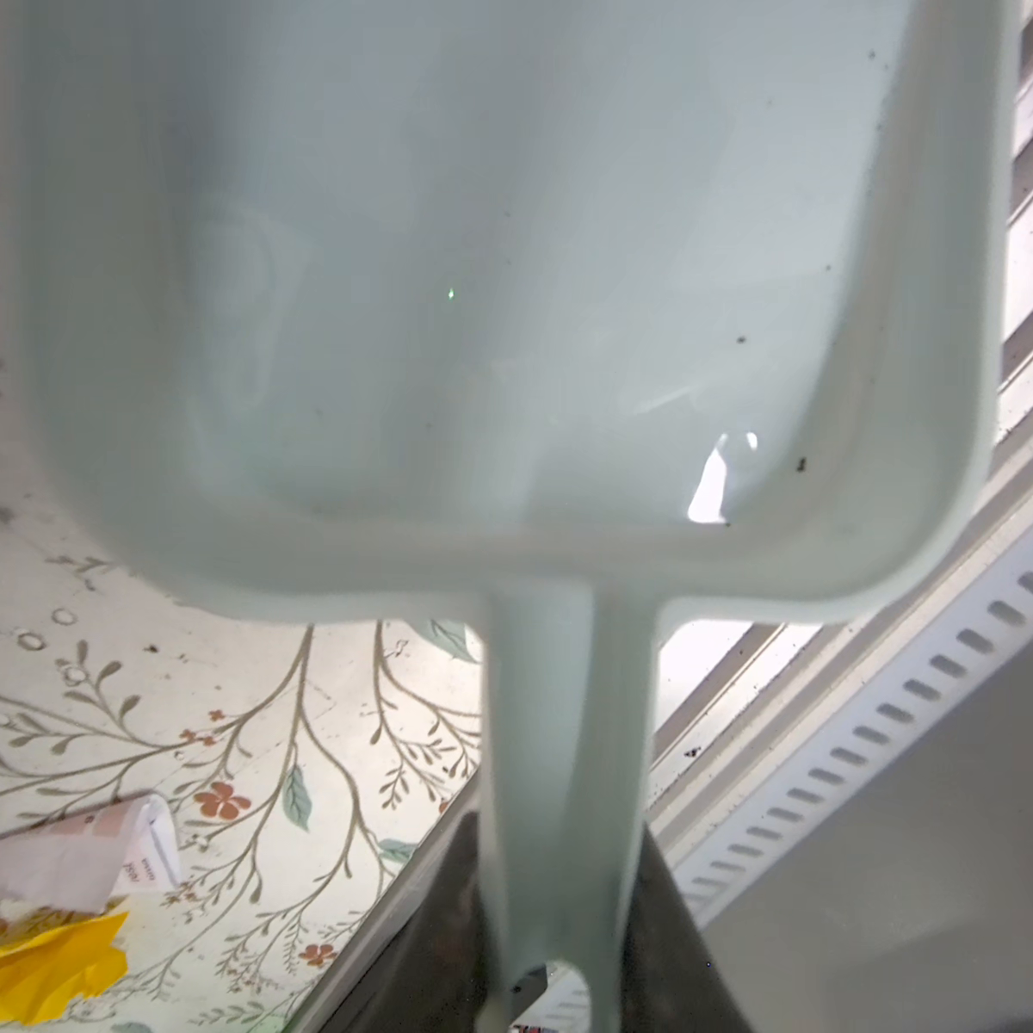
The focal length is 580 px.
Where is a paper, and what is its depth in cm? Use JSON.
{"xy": [96, 855], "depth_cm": 16.2}
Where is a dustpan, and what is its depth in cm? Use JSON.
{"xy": [510, 310], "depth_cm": 9.6}
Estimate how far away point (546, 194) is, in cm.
9.4
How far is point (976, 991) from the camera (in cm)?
32.9
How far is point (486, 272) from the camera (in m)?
0.095
